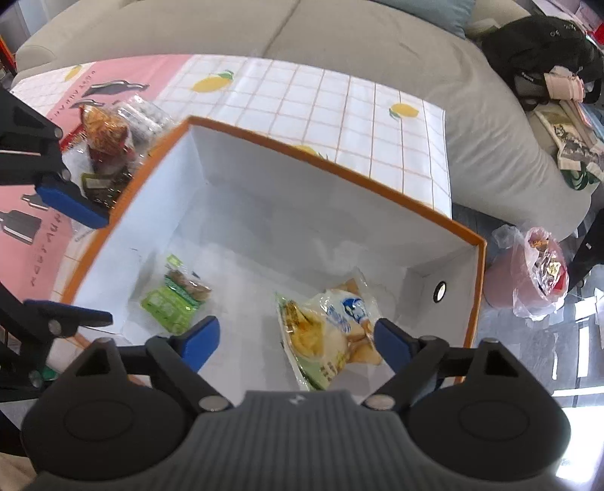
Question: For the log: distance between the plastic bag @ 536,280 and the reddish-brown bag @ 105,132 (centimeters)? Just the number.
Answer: 92.3

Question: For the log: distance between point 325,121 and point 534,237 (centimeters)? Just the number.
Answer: 67.4

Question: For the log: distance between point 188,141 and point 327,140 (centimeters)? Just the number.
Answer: 20.4

